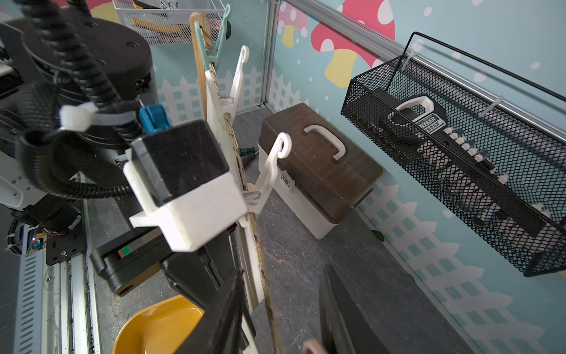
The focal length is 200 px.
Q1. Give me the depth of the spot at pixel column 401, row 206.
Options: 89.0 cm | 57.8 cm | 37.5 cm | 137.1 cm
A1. 57.8 cm

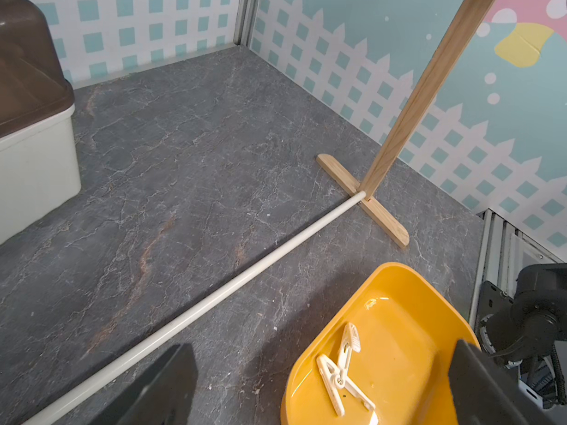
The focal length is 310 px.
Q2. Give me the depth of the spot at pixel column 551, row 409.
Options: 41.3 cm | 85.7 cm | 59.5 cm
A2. 41.3 cm

